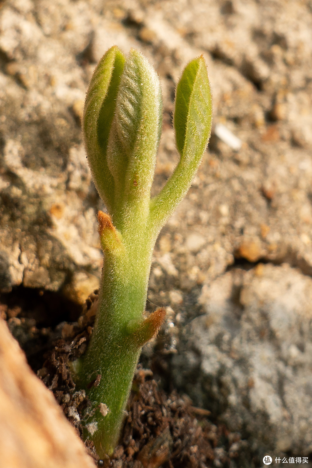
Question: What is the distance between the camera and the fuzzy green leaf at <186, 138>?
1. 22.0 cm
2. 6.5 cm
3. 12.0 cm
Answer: 2

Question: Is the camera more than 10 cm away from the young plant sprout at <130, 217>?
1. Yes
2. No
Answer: 2

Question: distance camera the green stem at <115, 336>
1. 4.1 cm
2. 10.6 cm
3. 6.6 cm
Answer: 3

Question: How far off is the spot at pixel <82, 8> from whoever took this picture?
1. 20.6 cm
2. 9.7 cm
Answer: 2

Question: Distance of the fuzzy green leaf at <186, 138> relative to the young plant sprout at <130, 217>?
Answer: 1.1 cm

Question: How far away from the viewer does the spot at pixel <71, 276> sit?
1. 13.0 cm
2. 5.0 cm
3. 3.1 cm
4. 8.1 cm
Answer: 4

